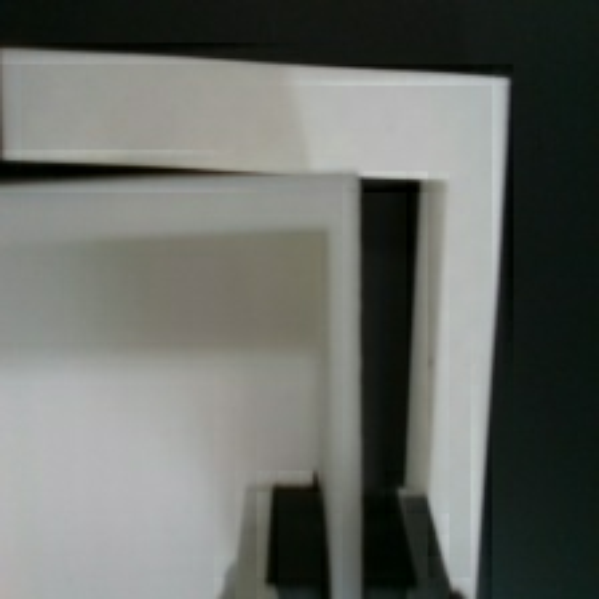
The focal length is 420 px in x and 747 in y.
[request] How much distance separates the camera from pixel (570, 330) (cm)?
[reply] 18.5cm.
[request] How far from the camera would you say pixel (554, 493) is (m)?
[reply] 0.192m.
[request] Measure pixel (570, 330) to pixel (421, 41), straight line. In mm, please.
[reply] 97mm.
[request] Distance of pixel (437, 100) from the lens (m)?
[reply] 0.145m.
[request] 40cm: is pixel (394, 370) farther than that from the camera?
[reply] No.
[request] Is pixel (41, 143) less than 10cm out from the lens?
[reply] No.
